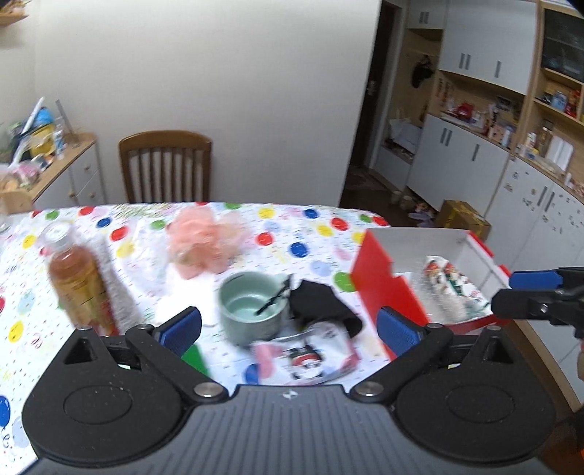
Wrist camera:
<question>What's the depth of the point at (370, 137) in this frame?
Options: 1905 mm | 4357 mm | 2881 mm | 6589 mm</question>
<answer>2881 mm</answer>
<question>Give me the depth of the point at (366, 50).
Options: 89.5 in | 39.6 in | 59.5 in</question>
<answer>39.6 in</answer>
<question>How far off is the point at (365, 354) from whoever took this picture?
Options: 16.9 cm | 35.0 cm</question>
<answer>35.0 cm</answer>
